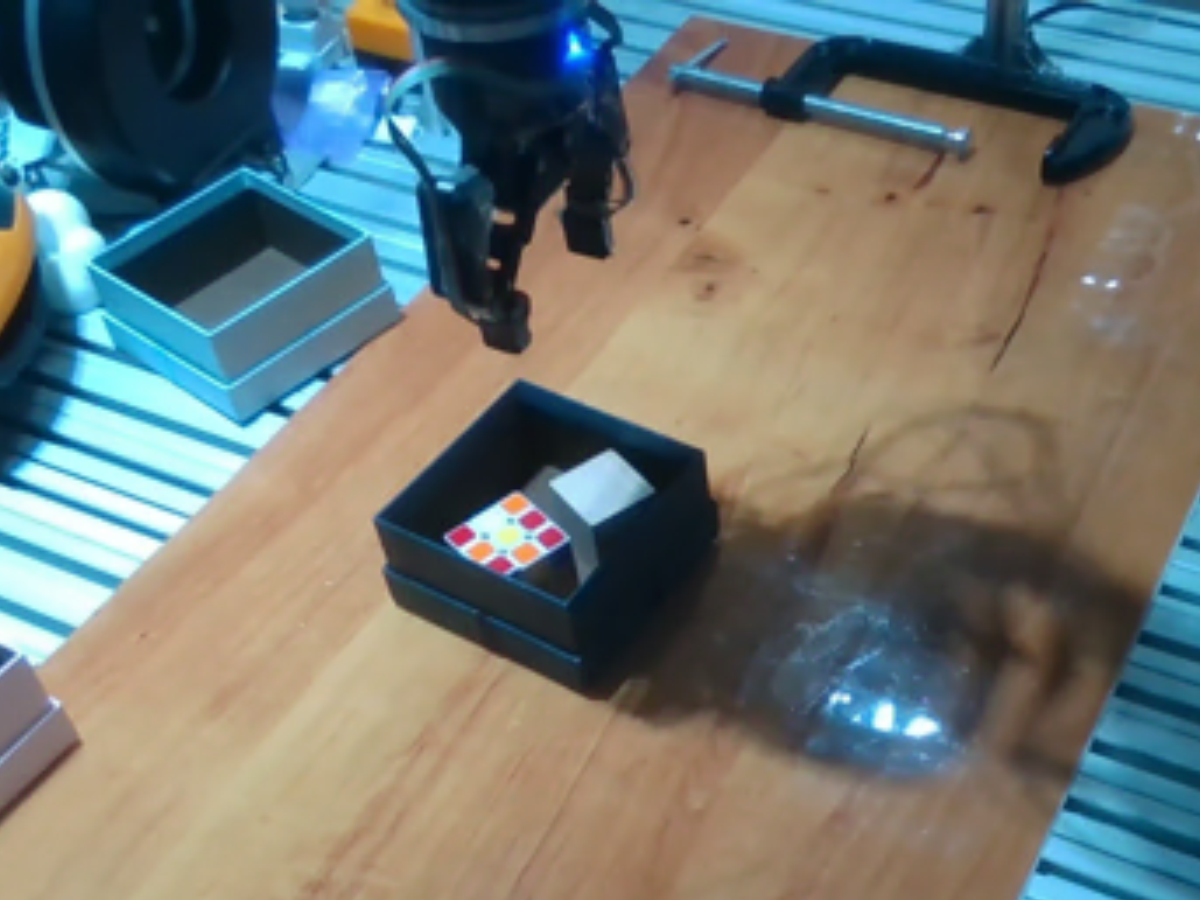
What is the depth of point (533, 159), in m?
0.747
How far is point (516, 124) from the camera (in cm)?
71.7
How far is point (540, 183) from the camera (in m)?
0.752
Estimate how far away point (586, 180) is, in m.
0.825
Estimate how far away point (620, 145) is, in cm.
82.2
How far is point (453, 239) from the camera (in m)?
0.730
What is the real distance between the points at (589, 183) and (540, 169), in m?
0.080
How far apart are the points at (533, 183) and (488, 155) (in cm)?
2.7
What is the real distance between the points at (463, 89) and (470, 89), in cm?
0.4
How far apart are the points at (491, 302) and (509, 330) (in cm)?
2.3
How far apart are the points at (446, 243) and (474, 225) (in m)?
0.017
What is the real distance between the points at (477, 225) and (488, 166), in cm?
2.8
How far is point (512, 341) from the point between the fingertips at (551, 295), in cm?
4.9
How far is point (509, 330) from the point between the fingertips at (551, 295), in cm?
5.1
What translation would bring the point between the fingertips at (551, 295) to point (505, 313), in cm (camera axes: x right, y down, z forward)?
-1.6, 1.9, -4.9
